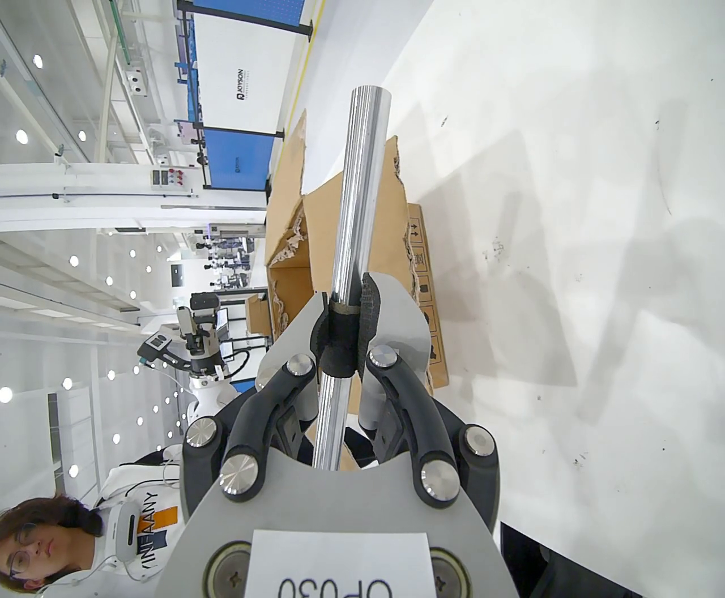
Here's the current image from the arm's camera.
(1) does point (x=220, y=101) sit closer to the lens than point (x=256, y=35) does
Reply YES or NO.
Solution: NO
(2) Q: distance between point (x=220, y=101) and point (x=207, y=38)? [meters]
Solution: Looks like 0.70 m.
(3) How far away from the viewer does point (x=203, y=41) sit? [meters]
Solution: 2.36 m or so.
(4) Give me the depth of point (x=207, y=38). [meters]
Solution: 2.35 m.
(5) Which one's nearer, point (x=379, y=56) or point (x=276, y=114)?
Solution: Point (x=379, y=56), it seems.
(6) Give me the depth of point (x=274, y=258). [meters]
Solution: Point (x=274, y=258) sits about 0.52 m away.
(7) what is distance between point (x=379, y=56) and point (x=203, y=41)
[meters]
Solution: Approximately 2.02 m.
